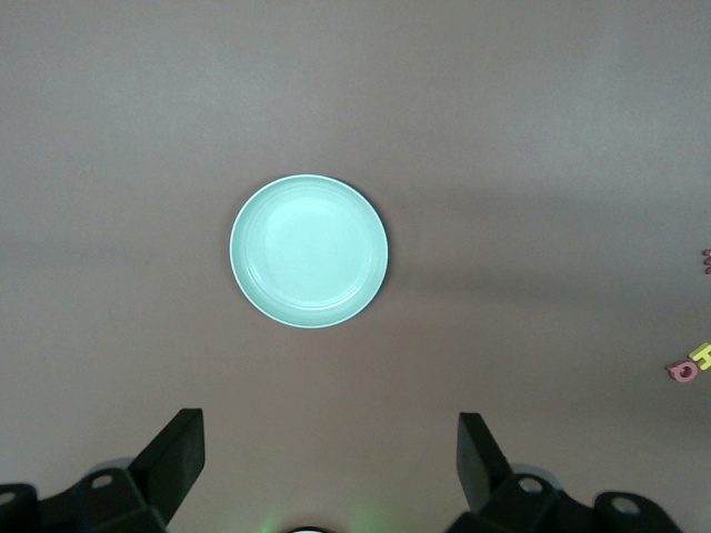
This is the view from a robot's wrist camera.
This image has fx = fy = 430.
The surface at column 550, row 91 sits 0.516m from the camera.
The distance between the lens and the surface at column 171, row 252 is 0.565m.
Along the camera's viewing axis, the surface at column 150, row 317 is 0.590m out.
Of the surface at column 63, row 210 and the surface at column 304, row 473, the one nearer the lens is the surface at column 63, row 210.
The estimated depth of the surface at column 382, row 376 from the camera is 0.619m.
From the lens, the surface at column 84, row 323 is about 0.591m away.
